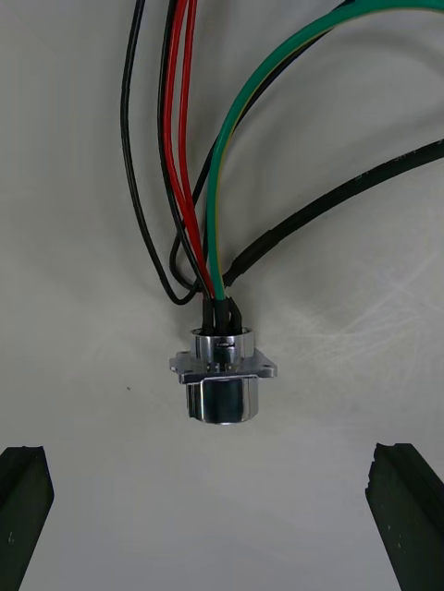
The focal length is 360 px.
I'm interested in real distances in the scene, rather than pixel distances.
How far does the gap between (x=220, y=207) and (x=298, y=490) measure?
5.42 inches

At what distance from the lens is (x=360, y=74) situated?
99 millimetres

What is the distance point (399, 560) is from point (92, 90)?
153 millimetres

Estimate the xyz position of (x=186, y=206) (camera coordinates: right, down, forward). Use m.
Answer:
(-0.011, -0.028, 0.117)

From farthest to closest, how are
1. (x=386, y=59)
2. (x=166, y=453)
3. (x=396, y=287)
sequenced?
(x=166, y=453) → (x=396, y=287) → (x=386, y=59)

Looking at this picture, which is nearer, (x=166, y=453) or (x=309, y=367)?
(x=309, y=367)

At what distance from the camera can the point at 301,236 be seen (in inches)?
4.74

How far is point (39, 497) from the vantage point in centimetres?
10.1

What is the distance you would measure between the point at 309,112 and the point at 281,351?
0.272ft

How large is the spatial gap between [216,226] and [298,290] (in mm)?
36

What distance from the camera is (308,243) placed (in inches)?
4.77

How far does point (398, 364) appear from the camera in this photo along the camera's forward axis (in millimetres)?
136

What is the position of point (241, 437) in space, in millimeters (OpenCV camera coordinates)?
(10, 64, 161)

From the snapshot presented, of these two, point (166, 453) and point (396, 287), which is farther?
point (166, 453)

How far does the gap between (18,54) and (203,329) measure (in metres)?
0.105

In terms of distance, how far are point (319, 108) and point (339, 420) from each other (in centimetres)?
11.8

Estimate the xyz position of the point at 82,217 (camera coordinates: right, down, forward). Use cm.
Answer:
(-4.8, -2.7, 12.7)

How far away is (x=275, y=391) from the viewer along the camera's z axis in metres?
0.148

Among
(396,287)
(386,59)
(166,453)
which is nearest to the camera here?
(386,59)

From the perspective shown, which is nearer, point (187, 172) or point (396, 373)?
point (187, 172)

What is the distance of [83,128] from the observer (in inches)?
4.49

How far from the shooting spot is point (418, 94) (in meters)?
0.100

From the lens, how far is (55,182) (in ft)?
0.402
